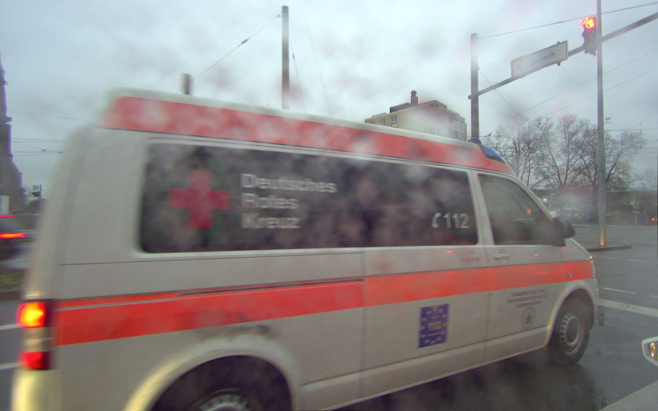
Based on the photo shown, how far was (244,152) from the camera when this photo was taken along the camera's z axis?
1.88 m

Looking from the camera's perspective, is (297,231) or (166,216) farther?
(297,231)

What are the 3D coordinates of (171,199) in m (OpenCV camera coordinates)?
(-0.70, -0.04, 1.47)

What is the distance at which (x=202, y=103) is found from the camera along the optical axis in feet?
5.90

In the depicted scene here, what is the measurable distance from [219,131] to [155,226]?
56 cm

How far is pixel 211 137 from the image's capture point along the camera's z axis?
1649mm

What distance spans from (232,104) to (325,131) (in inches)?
24.3

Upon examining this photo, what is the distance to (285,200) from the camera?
5.70 feet

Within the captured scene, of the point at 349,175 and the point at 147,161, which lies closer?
the point at 147,161

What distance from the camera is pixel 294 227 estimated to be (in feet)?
6.37

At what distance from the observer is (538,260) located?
10.2 ft

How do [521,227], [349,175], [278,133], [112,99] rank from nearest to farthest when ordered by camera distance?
[112,99] → [278,133] → [349,175] → [521,227]

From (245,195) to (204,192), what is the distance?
0.71 feet

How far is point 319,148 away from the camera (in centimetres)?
217

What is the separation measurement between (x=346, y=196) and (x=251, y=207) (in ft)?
2.09

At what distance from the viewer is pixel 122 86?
5.54 feet

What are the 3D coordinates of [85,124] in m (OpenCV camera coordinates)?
(-1.16, -0.38, 1.59)

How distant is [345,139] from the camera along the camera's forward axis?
228 cm

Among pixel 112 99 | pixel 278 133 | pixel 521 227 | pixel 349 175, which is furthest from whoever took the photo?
pixel 521 227

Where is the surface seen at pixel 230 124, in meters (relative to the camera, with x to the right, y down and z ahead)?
(-0.56, -0.44, 1.87)

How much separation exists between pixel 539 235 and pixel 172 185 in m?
3.06

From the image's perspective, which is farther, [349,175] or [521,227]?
[521,227]

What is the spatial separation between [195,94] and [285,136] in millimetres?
536
